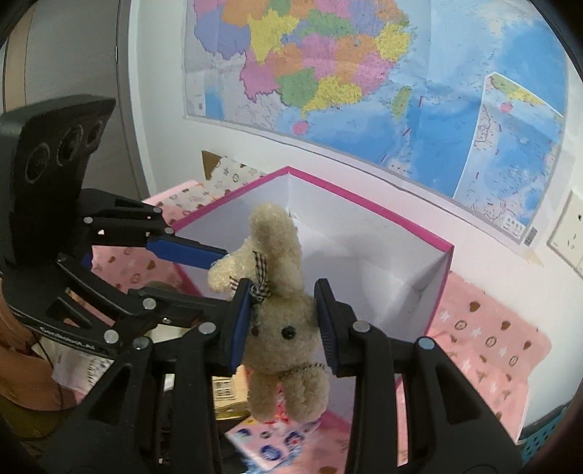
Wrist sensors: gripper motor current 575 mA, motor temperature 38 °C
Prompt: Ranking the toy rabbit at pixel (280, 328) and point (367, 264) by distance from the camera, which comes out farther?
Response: Point (367, 264).

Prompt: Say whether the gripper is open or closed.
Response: Partly open, around a toy

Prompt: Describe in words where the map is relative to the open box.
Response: The map is on the wall behind and above the open box.

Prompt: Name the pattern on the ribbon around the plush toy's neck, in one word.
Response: Checkered

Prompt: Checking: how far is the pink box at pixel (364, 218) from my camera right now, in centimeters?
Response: 31.0 centimeters.

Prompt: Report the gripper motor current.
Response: The gripper motor current is 575 mA.

